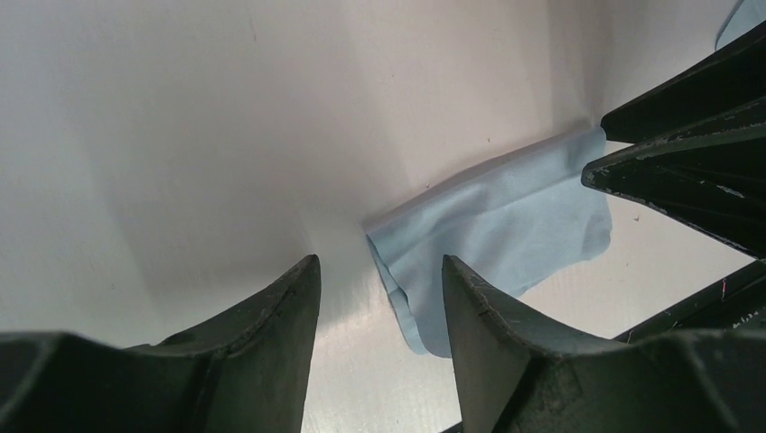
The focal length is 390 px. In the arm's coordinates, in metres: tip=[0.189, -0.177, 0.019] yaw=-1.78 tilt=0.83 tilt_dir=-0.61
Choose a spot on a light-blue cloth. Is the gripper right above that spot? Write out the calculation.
Light-blue cloth: at (514, 216)
Going straight down, the gripper lands at: (367, 257)
Error right in the picture ≈ 0.077 m
Error up in the picture ≈ 0.012 m
Picture right, in the arm's axes = (cos(yaw), sin(yaw)) = (cos(-1.78), sin(-1.78)) = (-0.208, -0.978)
Picture up, in the arm's axes = (-sin(yaw), cos(yaw)) = (0.978, -0.208)
Move = error right × picture right + error up × picture up = 0.077 × (-0.208, -0.978) + 0.012 × (0.978, -0.208) = (-0.004, -0.078) m
Goal = tip + move = (0.189, -0.177) + (-0.004, -0.078) = (0.185, -0.255) m
Distance to move = √((-0.004)² + (-0.078)²) = 0.078 m
Lined up (within 0.02 m)? 0.078 ≥ 0.02, so no
